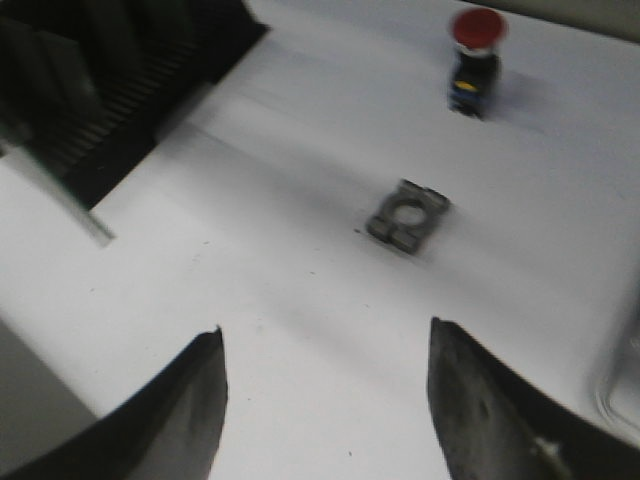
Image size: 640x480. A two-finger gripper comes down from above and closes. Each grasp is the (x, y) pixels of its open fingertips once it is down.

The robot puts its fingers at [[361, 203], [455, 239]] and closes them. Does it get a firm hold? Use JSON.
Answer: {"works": true}

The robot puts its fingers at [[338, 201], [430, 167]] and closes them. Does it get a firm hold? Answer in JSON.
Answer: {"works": false, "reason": "slips"}

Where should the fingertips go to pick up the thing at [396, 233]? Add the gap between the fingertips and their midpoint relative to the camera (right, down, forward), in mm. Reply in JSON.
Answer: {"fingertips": [[372, 201], [446, 237]], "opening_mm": 64, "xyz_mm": [69, -8, 373]}

